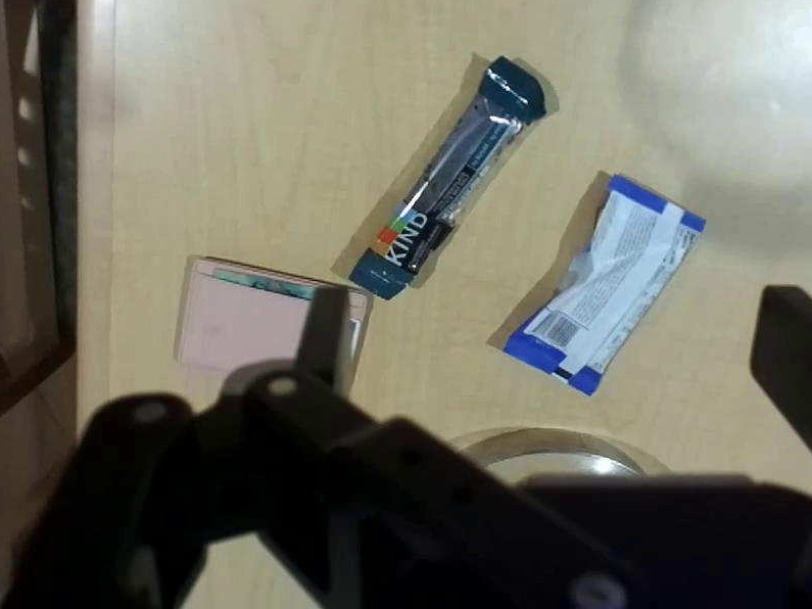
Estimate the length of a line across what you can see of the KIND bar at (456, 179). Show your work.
Actual span ≈ 15.9 cm
Edges: (378, 295), (528, 73)
Span in the image = √((528 - 378)² + (295 - 73)²) = 268 px
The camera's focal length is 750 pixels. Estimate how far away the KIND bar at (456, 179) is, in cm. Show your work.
Depth = focal length · actual span / span in the image = 750 · 15.9 / 268 = 44.5 cm
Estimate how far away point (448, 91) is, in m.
0.451
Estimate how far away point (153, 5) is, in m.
0.432
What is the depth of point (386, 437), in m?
0.095
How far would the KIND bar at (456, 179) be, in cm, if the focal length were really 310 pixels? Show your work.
Depth = focal length · actual span / span in the image = 310 · 15.9 / 268 = 18.4 cm
